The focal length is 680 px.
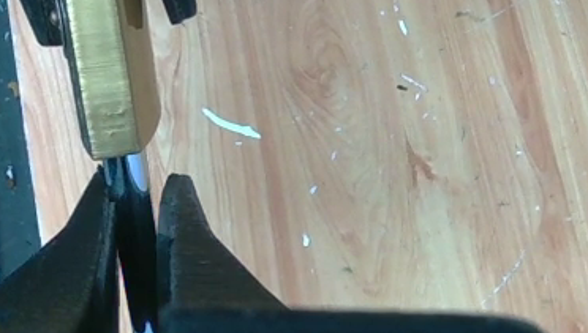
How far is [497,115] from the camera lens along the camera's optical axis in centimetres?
37.6

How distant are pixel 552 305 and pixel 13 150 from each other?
289mm

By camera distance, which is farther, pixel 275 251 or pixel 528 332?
pixel 275 251

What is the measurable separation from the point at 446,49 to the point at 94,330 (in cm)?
33.5

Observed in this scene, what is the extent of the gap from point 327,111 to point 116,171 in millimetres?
254

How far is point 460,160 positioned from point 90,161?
194 mm

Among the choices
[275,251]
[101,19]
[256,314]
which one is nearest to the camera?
[256,314]

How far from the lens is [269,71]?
0.365 meters

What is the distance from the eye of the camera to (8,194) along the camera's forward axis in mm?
350

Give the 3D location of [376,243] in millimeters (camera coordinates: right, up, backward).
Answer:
(41, -39, -366)

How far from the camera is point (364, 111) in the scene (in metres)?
0.369

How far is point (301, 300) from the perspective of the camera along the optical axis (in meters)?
0.360

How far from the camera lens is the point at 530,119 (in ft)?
1.240

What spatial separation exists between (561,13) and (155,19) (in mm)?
217

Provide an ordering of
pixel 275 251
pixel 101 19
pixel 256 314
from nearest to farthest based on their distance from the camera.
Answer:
pixel 256 314 < pixel 101 19 < pixel 275 251

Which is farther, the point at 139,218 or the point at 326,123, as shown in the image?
the point at 326,123

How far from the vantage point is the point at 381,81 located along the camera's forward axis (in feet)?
1.217

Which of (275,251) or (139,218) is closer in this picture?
(139,218)

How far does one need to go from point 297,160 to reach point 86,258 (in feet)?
0.899

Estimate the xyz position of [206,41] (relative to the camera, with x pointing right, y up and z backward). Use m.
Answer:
(-0.048, 0.068, -0.362)

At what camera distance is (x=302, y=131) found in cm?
36.5

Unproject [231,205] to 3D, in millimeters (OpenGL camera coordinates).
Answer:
(-34, -20, -359)

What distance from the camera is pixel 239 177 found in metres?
0.360
